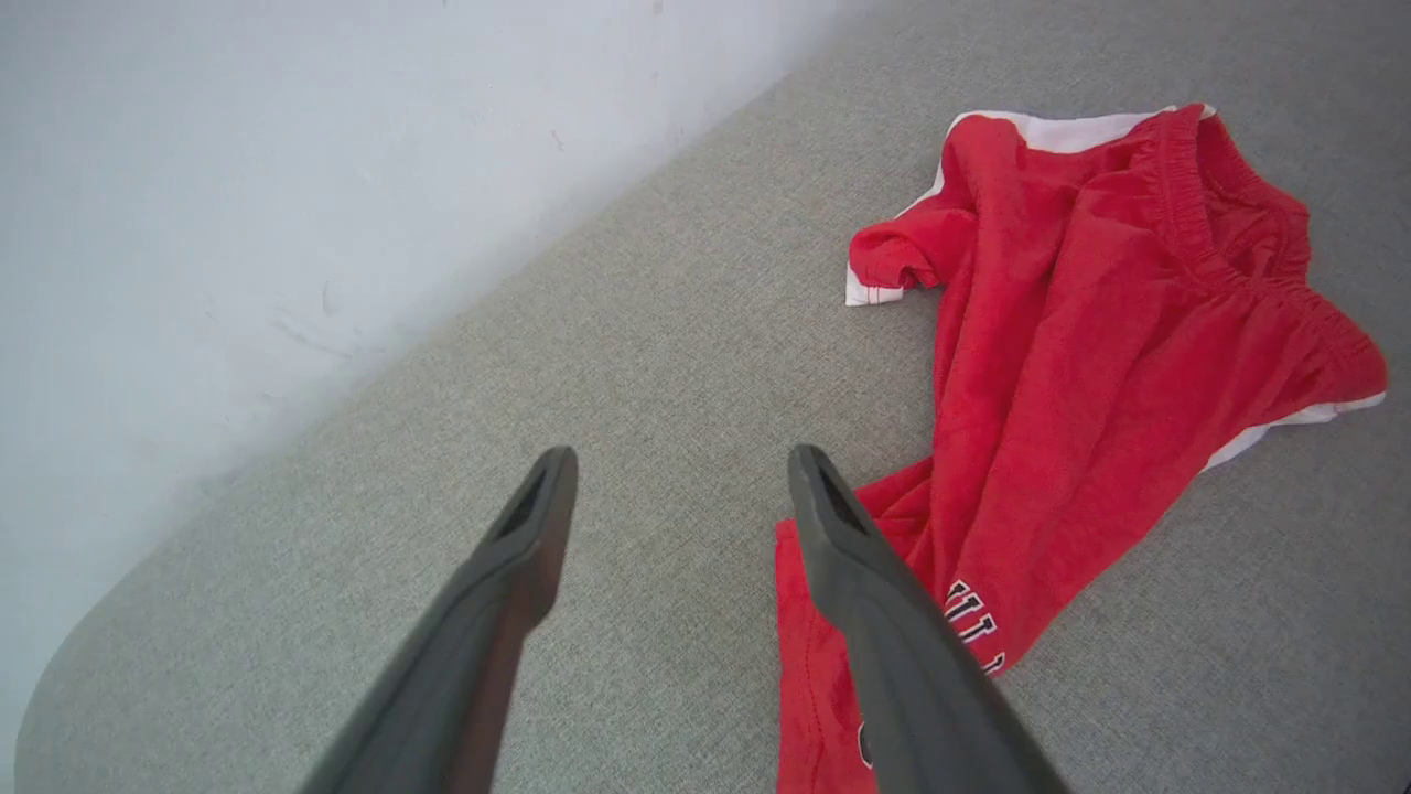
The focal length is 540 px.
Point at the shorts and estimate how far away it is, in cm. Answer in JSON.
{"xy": [1103, 330], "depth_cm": 22.2}
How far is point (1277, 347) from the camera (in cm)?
20.9
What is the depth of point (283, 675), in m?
0.27
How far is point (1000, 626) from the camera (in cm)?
17.5
